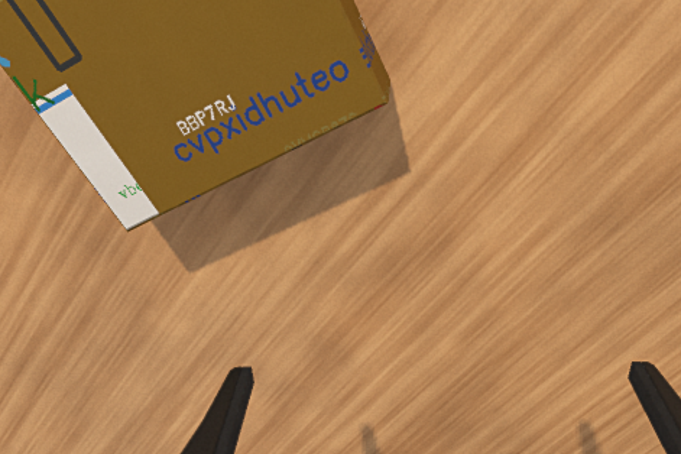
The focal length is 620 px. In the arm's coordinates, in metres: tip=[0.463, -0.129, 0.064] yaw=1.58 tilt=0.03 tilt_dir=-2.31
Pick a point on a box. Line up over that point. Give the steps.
Box: pixel (184, 70)
Going straight down, the gripper lands at: (428, 206)
Error right in the picture ≈ -0.065 m
Error up in the picture ≈ 0.051 m
Picture right, in the arm's axes = (cos(yaw), sin(yaw)) = (cos(1.58), sin(1.58)) = (-0.009, 1.000)
Picture up, in the arm's axes = (-sin(yaw), cos(yaw)) = (-1.000, -0.009)
Move = error right × picture right + error up × picture up = -0.065 × (-0.009, 1.000) + 0.051 × (-1.000, -0.009) = (-0.050, -0.065) m
New position = tip + move = (0.463, -0.129) + (-0.050, -0.065) = (0.413, -0.194) m
Length of the move = √((-0.050)² + (-0.065)²) = 0.082 m
Lined up to begin with (within 0.02 m)? 0.082 ≥ 0.02, so no
